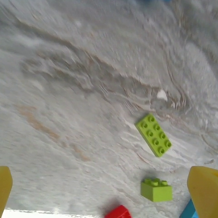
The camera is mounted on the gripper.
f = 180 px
The small lime brick located at (x=156, y=189), left or right of the fingertips, and how much? Answer in a sentence.
Laterally, the small lime brick located at (x=156, y=189) lies away from the gripper tips by 3.1 inches right.

If you want to line up with the long lime brick located at (x=154, y=135), is it a left or a right move? Answer in a sentence.
Horizontally, the long lime brick located at (x=154, y=135) is offset from the gripper to the right.

how far forward along the gripper's axis is the long lime brick located at (x=154, y=135) relative to the finger tips
Answer in a sentence.
To be level with the long lime brick located at (x=154, y=135), the gripper must still advance 6.5 inches.

By how much should the gripper move forward to bring its tips level with the small lime brick located at (x=156, y=189)? Answer in a sentence.
The approach depth from the fingertips to the small lime brick located at (x=156, y=189) is about 4.0 inches.

For the gripper to line up with the small lime brick located at (x=156, y=189), what vertical move in the gripper frame is needed? Answer in a sentence.
In the gripper's frame, the small lime brick located at (x=156, y=189) sits relative to its pointing line, up or down, at 5.2 inches down.

